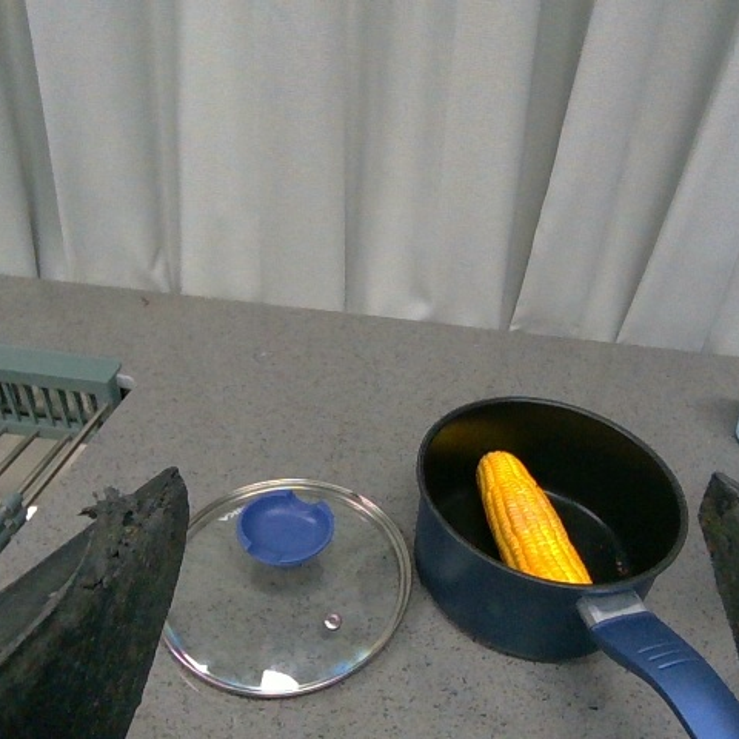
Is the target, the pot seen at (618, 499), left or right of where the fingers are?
right
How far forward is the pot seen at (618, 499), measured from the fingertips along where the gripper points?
around 26 cm
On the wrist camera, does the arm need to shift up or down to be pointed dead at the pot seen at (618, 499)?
down
